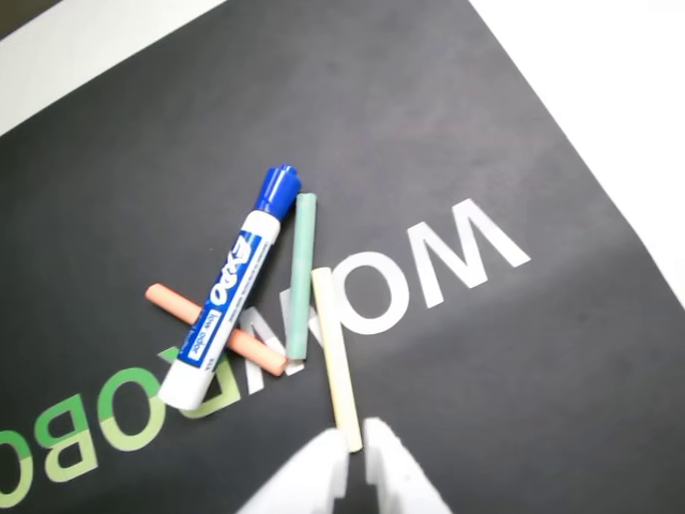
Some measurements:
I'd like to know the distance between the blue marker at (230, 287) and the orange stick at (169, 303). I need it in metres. 0.043
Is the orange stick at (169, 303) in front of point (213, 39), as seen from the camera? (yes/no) Yes.
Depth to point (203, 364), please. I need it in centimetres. 16.0
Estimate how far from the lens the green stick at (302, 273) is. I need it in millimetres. 177
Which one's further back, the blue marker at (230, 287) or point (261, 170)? point (261, 170)
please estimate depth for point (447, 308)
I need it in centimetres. 17.2
